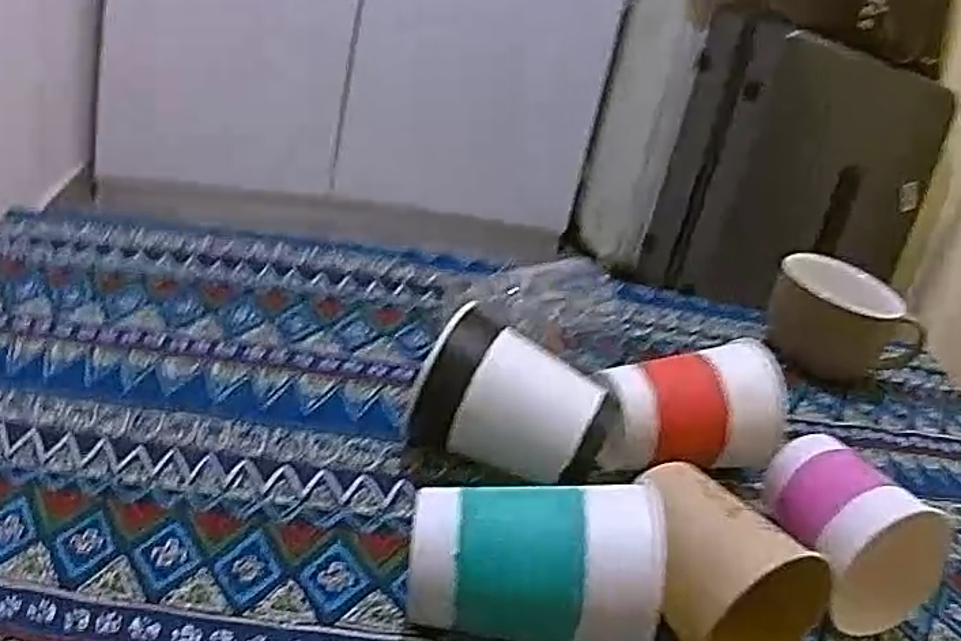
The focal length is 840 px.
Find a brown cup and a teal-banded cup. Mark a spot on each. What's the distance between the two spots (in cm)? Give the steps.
Brown cup: at (742, 585), depth ~ 29.8 cm
Teal-banded cup: at (561, 568), depth ~ 29.5 cm
Gap across the image ~ 6.9 cm
Depth gap = 29.8 - 29.5 = 0.3 cm
Total distance = sqrt(gap across the image**2 + depth gap**2) = sqrt(6.9**2 + 0.3**2) = 6.9 cm
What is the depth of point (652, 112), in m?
1.465
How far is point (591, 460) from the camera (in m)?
0.386
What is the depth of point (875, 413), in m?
0.572
